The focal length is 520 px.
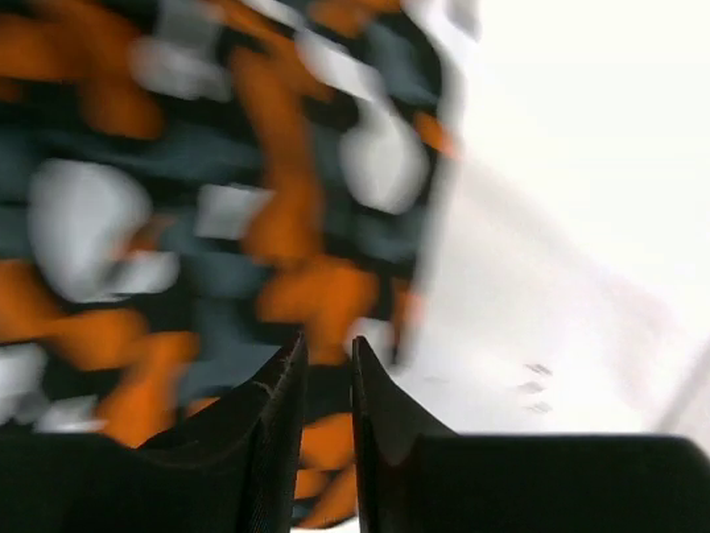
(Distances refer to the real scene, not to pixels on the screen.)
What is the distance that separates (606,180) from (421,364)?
0.428 ft

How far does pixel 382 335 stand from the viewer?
234mm

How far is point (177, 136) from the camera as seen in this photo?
0.192m

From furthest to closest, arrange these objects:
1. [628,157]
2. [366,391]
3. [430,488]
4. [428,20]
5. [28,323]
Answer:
[628,157] → [428,20] → [28,323] → [366,391] → [430,488]

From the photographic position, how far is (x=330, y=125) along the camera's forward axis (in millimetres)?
205

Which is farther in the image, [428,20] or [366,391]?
[428,20]

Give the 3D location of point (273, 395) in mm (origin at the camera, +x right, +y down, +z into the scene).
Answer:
(-15, 24, 97)

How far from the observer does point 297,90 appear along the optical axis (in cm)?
19.7

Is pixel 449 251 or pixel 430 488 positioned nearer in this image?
pixel 430 488

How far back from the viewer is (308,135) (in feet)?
0.652

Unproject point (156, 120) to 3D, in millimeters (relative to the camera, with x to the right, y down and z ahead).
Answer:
(-73, -53, 189)

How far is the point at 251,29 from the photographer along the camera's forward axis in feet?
0.619

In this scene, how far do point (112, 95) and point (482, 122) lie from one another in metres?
0.154

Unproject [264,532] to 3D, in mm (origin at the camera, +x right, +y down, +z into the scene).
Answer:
(-14, 41, 78)

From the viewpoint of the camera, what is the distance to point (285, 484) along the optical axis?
0.100 metres

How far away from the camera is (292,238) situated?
20.4 centimetres

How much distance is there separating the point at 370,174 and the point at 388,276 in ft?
0.146

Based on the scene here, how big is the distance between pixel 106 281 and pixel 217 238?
0.045 m

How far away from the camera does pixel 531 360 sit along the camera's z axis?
267mm

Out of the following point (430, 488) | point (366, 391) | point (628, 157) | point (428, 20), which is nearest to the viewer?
point (430, 488)

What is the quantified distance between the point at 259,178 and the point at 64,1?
86mm

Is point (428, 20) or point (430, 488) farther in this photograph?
point (428, 20)

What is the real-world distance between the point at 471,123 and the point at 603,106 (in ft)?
0.233
